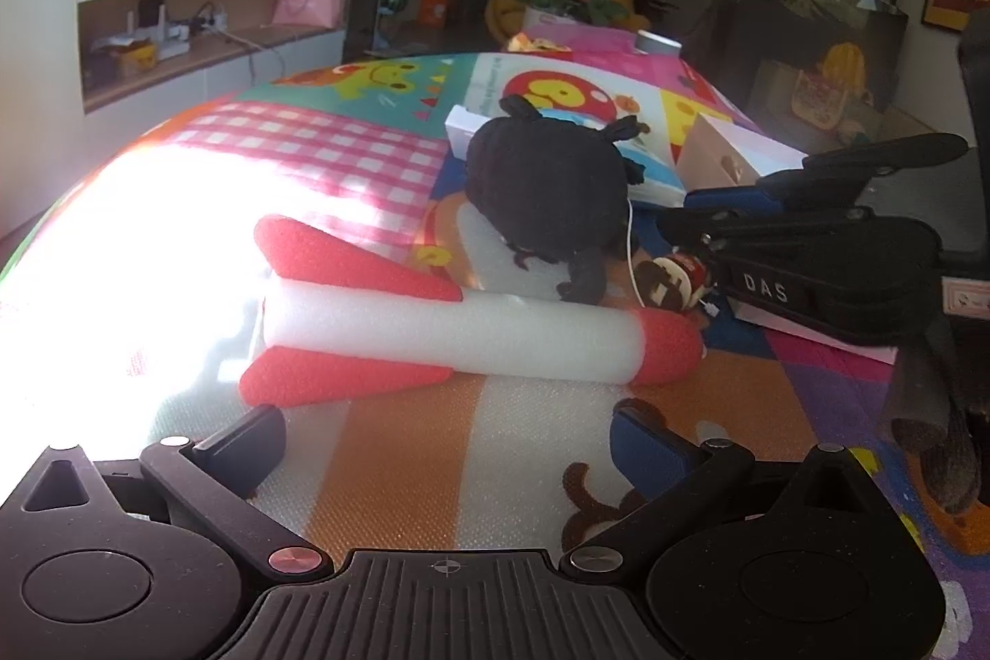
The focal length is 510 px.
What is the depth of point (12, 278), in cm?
18.8
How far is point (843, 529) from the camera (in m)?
0.053
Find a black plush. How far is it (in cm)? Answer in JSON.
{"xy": [547, 198], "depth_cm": 23.8}
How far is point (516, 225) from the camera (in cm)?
25.1
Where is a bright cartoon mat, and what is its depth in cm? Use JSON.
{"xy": [375, 492], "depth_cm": 14.4}
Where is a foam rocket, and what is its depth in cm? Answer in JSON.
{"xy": [444, 331], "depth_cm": 16.8}
